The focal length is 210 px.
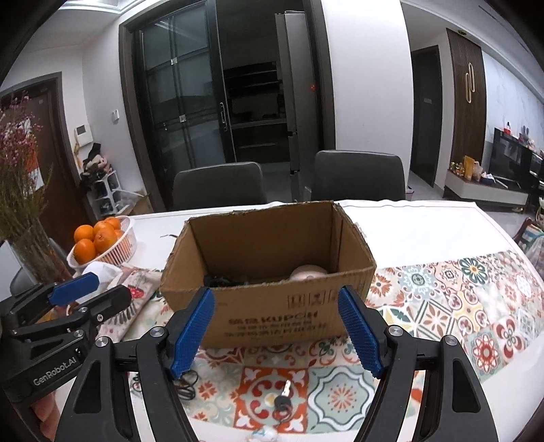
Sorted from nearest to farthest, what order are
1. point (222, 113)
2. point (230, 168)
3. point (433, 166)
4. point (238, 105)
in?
point (230, 168) → point (222, 113) → point (433, 166) → point (238, 105)

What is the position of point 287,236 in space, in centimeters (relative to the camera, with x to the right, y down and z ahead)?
(1.9, 0.3, 33.7)

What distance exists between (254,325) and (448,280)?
391 mm

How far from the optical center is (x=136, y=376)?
0.225 metres

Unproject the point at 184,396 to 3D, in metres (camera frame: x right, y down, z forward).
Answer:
(-0.128, 0.229, 0.208)

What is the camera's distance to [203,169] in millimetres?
714

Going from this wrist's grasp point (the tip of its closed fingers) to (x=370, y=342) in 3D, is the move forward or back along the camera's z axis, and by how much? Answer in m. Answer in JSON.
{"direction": "back", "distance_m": 0.064}

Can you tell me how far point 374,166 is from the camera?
0.715m

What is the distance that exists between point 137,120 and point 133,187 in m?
0.609

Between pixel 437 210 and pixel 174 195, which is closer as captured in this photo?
pixel 437 210

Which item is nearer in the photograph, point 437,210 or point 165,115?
point 437,210

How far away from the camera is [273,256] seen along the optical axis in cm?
35.9

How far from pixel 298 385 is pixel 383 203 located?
55.5 centimetres

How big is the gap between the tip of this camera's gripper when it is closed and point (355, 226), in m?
0.159

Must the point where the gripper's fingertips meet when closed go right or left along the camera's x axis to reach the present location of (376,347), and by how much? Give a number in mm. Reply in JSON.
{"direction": "right", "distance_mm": 35}

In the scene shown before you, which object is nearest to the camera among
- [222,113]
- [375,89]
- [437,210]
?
[437,210]

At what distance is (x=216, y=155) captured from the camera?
1.492m

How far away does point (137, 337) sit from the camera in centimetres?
29.0

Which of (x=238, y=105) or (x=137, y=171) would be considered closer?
(x=137, y=171)

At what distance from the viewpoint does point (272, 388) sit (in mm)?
224

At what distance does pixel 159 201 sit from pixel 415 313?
1964 millimetres

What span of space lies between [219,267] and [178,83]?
60.92 inches

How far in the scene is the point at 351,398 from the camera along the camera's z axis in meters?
0.196

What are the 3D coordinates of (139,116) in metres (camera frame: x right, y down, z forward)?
(-1.119, -0.977, 1.261)

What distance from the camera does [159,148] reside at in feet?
4.767

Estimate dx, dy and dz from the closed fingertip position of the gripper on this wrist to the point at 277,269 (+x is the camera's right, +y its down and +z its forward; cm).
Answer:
(0.3, 2.7, 24.7)

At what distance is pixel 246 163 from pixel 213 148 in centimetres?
94.8
